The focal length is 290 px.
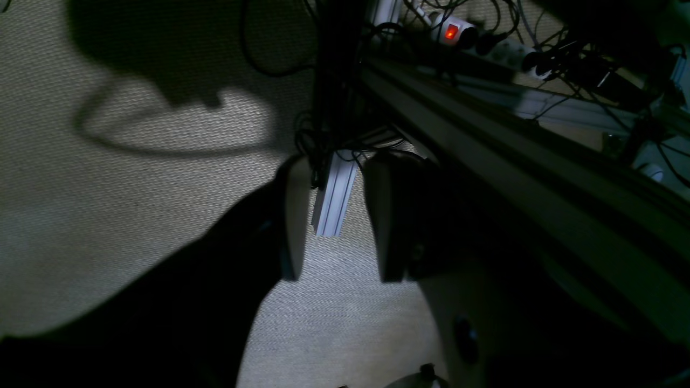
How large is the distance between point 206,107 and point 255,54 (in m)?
0.133

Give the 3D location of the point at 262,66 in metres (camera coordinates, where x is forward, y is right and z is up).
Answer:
(0.524, -0.159, 0.234)

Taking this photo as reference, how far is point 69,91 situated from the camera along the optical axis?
49.1 centimetres

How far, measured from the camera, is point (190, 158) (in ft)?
1.910

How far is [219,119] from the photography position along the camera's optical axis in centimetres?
55.6

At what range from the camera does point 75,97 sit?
1.628ft

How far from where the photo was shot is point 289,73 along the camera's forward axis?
0.538 meters

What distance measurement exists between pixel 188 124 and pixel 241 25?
0.672 feet

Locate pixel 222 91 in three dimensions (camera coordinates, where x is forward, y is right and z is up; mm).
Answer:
(534, -235, 192)

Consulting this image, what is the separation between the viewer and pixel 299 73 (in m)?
0.541

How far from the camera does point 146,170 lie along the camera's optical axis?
57.9 centimetres

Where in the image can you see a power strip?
[458,32]

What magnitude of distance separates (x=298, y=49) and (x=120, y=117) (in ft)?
1.129

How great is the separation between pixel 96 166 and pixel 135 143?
0.094m

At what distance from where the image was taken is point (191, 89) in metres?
0.523
